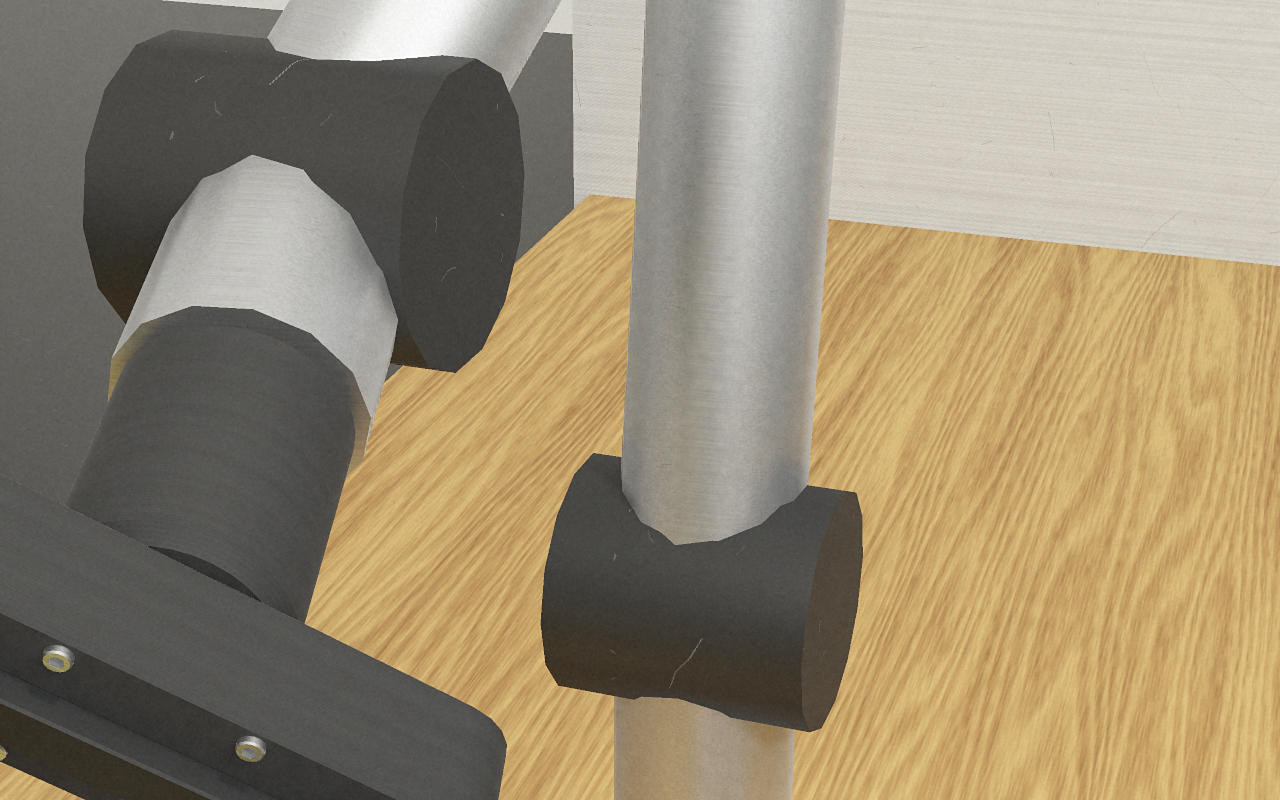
the spot at pixel [502, 36] distance from lens - 466 millimeters.
the spot at pixel [742, 753] z distance from camera - 594 millimeters.
the spot at pixel [697, 68] or the spot at pixel [284, 406] in front - The spot at pixel [284, 406].
range the spot at pixel [721, 43] to the spot at pixel [284, 406] - 189 millimeters.
